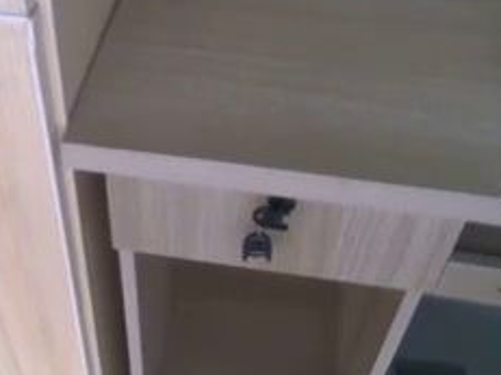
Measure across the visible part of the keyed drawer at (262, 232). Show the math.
True size ≈ 27.9 cm
Edge pixels: (111, 213), (447, 257)
Size in pixels = √((447 − 111)² + (257 − 213)²) = 339 px
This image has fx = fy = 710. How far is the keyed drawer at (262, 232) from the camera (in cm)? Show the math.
Depth = focal length × true size / size in pixels = 710 × 27.9 / 339 = 58.4 cm
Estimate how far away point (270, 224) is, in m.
0.554
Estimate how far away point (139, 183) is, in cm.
56.4
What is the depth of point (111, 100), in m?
0.564
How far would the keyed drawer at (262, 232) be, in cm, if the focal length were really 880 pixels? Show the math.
Depth = focal length × true size / size in pixels = 880 × 27.9 / 339 = 72.4 cm
